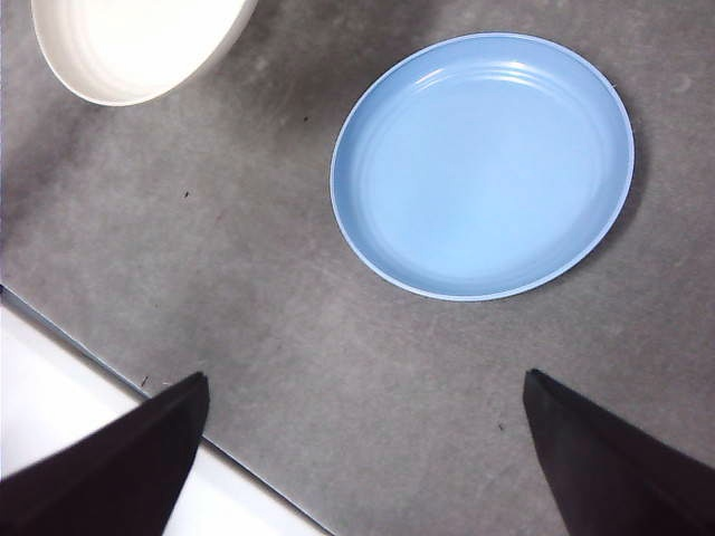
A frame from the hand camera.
Q: need width of the blue plate
I need it in inches.
A: 7.8 in
Q: Let me know the depth of the blue plate. I need it in inches.
A: 14.1 in
